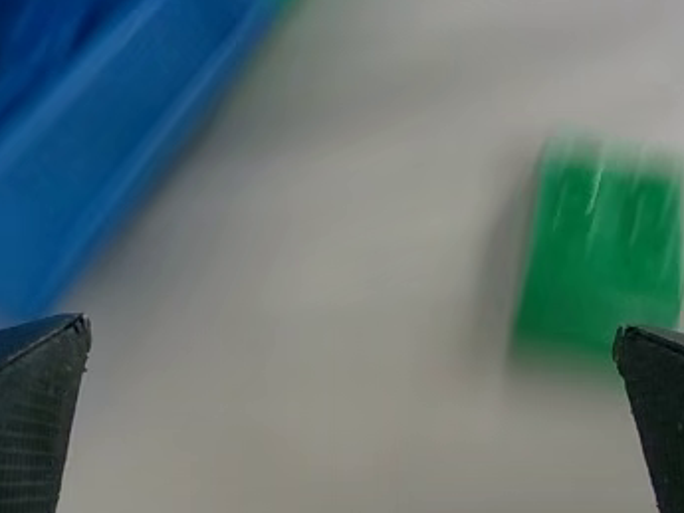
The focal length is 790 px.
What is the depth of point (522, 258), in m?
0.192
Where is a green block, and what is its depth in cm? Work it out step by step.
Location: (605, 244)
Edge pixels: (531, 240), (683, 265)
Span in the image = sqrt((683 - 531)^2 + (265 - 240)^2) = 154 px
Actual span ≈ 3.3 cm
Distance from the camera = focal length * actual span / span in the image = 790 * 3.3 / 154 = 16.9 cm
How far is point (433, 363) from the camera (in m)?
0.175
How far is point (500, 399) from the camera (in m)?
0.167
